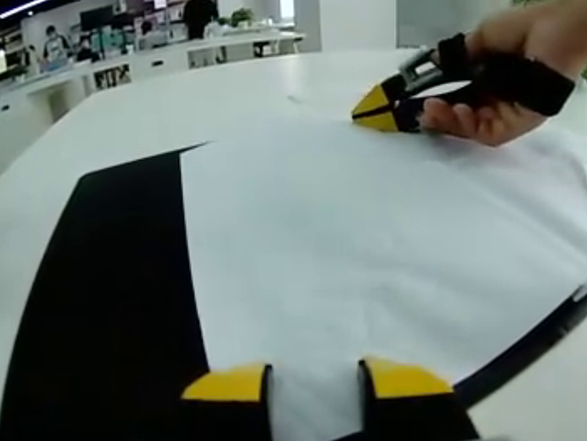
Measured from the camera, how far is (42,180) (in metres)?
0.328

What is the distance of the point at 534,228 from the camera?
0.545 feet

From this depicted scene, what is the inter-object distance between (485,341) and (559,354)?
0.125ft

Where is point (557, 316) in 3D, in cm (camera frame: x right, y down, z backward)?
(12.2, 4.7, -12.6)

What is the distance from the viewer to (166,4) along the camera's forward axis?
4.133m

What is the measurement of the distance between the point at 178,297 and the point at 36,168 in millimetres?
358

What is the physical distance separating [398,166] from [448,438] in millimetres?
207

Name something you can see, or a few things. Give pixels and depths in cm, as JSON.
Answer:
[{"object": "cover", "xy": [96, 304], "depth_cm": 16.4}, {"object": "page", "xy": [396, 222], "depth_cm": 19.3}]

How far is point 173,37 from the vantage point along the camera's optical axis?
3.841 meters

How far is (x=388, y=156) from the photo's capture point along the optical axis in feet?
0.866

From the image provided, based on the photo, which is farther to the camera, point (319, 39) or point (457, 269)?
point (319, 39)

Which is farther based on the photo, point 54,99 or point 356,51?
point 54,99

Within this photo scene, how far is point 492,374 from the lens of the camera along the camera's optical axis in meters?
0.112

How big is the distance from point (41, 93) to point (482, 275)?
2.758 metres

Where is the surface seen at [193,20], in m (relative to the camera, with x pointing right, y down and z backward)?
(-1.283, -2.459, -3.772)

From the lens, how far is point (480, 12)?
7.610 feet

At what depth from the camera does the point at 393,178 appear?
9.24 inches

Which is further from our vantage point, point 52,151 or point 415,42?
point 415,42
